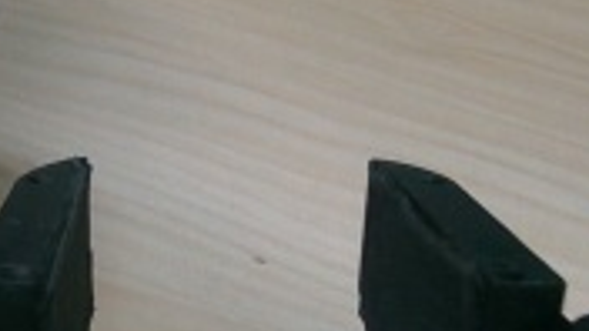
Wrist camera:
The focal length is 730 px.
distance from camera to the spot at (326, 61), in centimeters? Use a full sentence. The spot at (326, 61) sits 31.2 cm from the camera.
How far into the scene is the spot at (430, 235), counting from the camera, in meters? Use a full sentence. The spot at (430, 235) has a depth from the camera of 0.085 m.
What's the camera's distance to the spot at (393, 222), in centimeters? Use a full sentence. The spot at (393, 222) lies at roughly 9.4 cm from the camera.
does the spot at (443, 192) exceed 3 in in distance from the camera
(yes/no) Yes
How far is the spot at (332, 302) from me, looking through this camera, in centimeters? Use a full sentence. In camera coordinates, the spot at (332, 302) has a depth of 25.4 cm.
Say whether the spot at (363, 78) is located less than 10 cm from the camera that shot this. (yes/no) No
